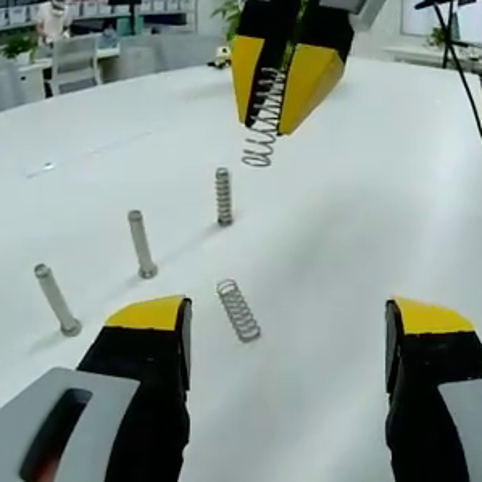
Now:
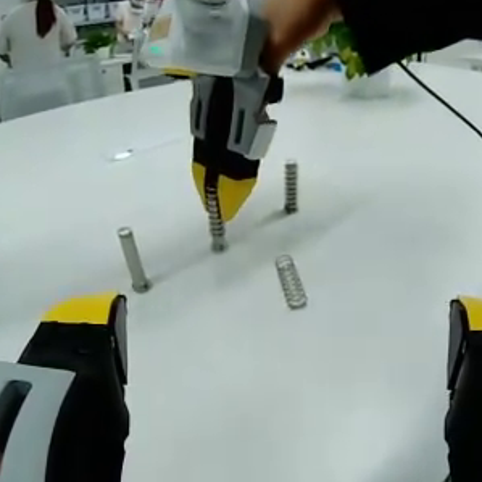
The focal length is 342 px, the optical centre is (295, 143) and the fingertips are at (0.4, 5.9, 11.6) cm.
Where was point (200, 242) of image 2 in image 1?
[128, 268]
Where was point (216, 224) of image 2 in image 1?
[142, 245]
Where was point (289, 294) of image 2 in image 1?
[238, 324]
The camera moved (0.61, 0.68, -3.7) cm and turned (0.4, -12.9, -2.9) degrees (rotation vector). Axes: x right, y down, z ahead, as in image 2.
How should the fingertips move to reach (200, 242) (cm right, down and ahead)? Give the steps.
In image 1: (128, 268)
Lens distortion: too large to triangulate
Estimated depth ≈ 31.6 cm
Right of the camera ≈ -9.3 cm
Down from the camera ≈ 9.7 cm
From the fingertips = (right, down, depth) - fingertips = (-9.3, 9.7, 31.6) - (0.4, 5.9, 11.6) = (-9.7, 3.8, 20.0) cm
Would the fingertips close on that exact spot? no
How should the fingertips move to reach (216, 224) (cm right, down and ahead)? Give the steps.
In image 1: (142, 245)
Lens distortion: too large to triangulate
Estimated depth ≈ 29.6 cm
Right of the camera ≈ -7.1 cm
Down from the camera ≈ 7.3 cm
From the fingertips = (right, down, depth) - fingertips = (-7.1, 7.3, 29.6) - (0.4, 5.9, 11.6) = (-7.5, 1.4, 18.0) cm
Would the fingertips close on that exact spot? no
